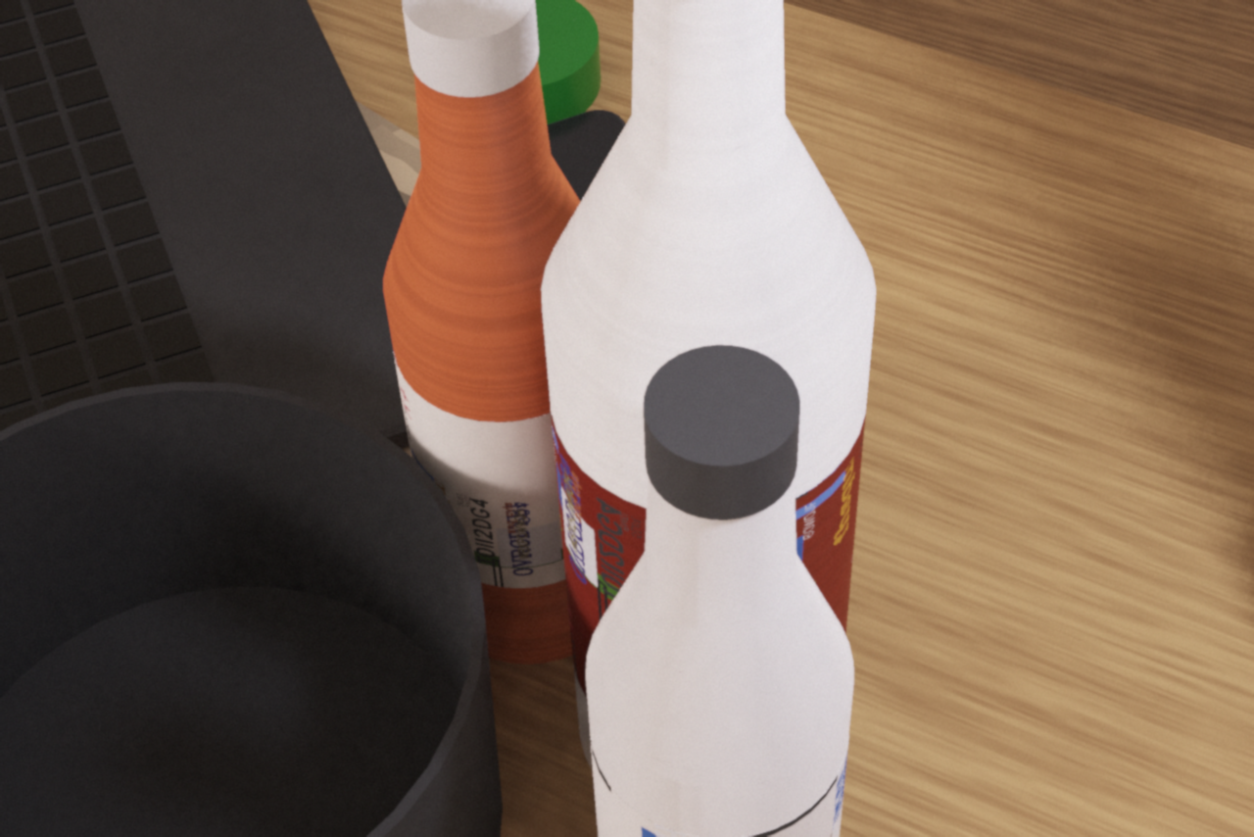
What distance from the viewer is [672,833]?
19.10 inches

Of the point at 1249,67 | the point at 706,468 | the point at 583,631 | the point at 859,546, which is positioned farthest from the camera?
the point at 1249,67

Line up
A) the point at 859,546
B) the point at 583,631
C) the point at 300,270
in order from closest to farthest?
the point at 583,631 → the point at 859,546 → the point at 300,270

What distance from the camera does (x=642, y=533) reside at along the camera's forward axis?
50.6 cm

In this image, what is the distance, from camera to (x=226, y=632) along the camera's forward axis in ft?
2.145

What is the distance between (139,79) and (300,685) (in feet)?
0.895

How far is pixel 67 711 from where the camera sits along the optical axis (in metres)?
0.638

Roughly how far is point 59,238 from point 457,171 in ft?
0.934

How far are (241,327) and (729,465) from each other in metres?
0.354

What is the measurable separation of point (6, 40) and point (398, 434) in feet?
0.821

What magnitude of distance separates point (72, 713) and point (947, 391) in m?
0.295

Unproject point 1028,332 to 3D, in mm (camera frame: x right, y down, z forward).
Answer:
(135, -29, 727)

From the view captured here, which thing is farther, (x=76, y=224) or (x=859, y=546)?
(x=76, y=224)

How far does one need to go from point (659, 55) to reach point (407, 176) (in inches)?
14.55

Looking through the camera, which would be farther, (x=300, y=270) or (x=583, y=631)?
(x=300, y=270)

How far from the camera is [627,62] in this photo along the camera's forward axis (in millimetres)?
818

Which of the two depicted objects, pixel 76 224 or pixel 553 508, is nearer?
pixel 553 508

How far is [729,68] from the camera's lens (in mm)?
421

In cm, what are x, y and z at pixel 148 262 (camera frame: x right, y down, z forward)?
(-16.4, -5.4, 74.0)

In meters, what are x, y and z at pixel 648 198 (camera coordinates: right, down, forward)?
(0.004, -0.046, 0.449)

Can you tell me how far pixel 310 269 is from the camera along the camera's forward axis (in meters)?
0.737

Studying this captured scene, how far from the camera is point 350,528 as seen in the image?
0.626 meters

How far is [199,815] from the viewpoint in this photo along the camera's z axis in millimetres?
615
